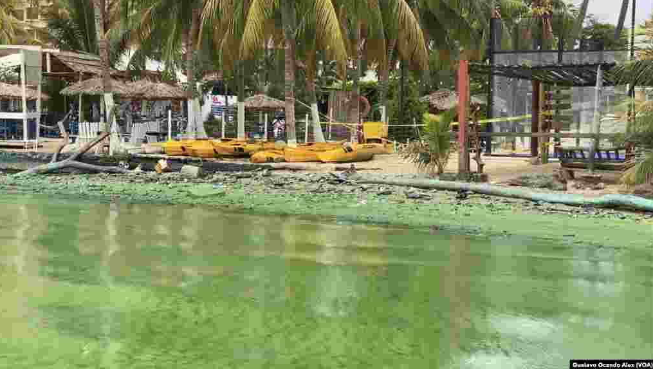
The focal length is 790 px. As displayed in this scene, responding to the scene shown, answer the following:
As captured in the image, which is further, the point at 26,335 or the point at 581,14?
the point at 581,14

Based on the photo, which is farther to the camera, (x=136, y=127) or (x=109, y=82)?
(x=136, y=127)

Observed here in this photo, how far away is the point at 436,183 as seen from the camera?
13219mm

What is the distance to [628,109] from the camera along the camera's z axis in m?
12.2

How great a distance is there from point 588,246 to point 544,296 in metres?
2.45

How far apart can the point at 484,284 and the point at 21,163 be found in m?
15.2

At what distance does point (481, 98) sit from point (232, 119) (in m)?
10.3

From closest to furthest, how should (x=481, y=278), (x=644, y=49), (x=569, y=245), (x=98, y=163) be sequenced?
(x=481, y=278) < (x=569, y=245) < (x=644, y=49) < (x=98, y=163)

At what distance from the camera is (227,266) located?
8039 millimetres

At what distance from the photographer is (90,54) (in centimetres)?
2882

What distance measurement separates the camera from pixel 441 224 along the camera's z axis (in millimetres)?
10384

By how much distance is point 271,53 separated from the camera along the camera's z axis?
33059mm

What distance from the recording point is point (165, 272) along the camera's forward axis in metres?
7.77

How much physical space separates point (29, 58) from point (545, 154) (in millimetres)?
14251

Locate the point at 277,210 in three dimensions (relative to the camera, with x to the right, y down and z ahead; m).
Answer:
(-0.74, 0.39, 11.94)

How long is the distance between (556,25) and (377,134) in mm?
15164

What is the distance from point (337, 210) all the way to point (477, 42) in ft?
54.9

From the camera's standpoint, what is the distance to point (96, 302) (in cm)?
655

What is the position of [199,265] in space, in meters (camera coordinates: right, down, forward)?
(-1.30, 0.83, 8.11)

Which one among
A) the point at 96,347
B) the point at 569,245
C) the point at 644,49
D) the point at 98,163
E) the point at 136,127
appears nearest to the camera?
the point at 96,347

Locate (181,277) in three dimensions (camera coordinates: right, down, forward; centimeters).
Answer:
(-138, 88, 755)

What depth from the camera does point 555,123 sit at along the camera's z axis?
1685cm

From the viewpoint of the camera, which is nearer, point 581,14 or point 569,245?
point 569,245
